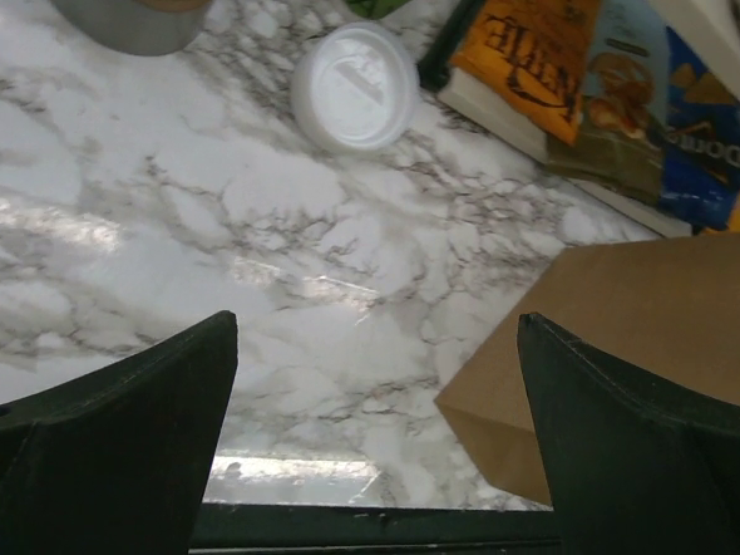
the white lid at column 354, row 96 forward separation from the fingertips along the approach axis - 26.1cm
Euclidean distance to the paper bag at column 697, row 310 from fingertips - 33.3cm
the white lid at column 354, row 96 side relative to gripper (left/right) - left
